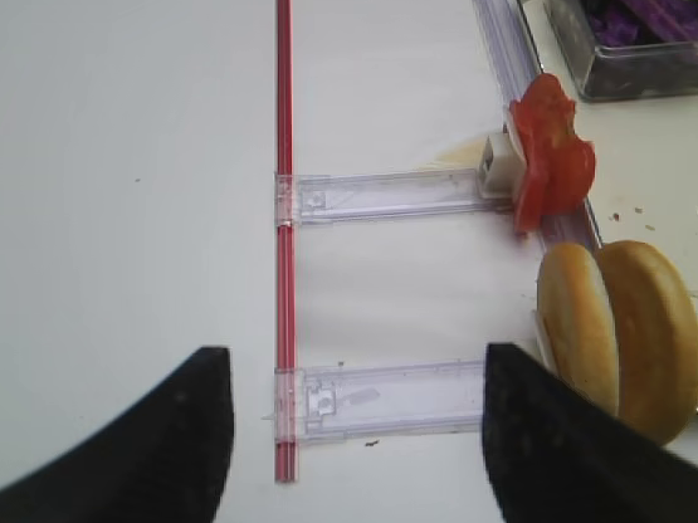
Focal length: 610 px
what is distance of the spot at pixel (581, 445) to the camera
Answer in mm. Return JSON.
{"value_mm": 80}
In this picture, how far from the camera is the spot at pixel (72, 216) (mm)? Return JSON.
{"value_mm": 404}
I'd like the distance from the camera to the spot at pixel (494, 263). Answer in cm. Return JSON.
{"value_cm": 37.4}
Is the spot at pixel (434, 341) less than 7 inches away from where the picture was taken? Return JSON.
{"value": false}
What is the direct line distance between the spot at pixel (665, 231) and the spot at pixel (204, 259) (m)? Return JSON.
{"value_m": 0.285}
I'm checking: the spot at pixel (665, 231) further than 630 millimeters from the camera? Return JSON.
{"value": false}
